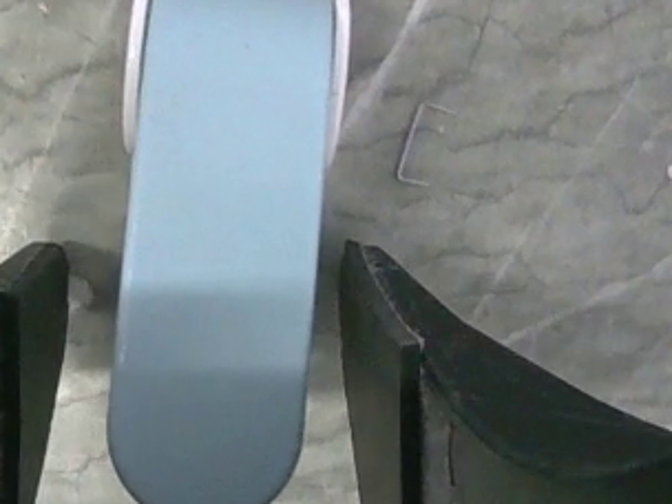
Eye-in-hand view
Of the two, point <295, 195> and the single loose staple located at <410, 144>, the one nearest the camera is point <295, 195>.
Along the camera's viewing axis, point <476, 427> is 0.079 metres out.
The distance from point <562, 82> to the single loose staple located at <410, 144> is 0.024 metres.
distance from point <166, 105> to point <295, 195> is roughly 0.018 metres
